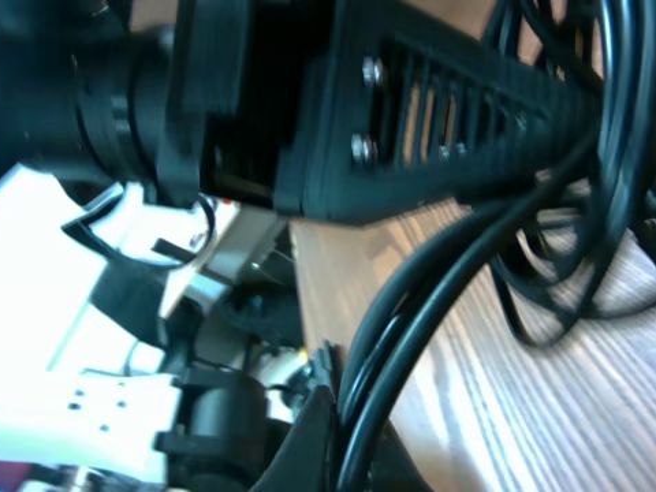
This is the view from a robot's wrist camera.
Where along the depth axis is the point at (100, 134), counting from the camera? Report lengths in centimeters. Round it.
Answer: Approximately 14 cm.
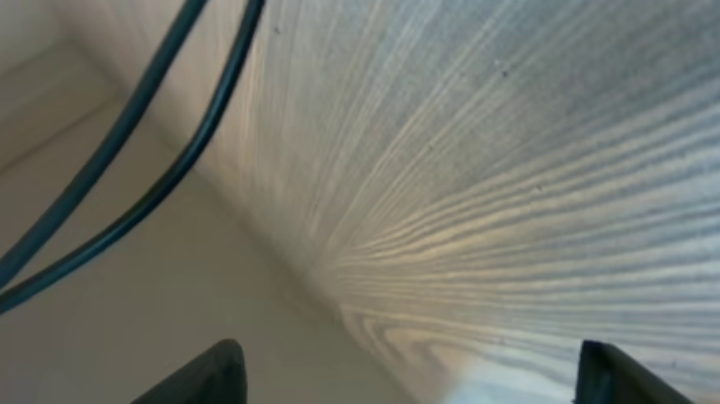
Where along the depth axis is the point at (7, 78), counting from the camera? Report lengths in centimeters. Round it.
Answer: Approximately 80 cm.
